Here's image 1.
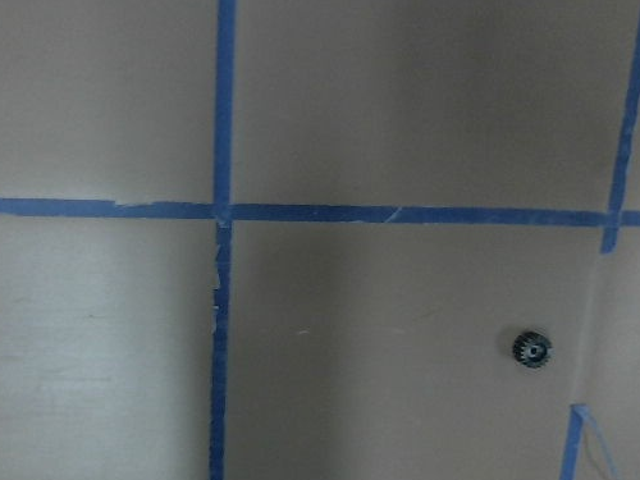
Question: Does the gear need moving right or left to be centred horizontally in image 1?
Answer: left

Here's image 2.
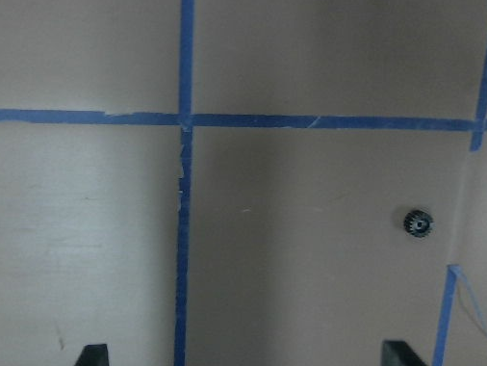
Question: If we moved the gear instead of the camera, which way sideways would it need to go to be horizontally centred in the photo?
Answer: left

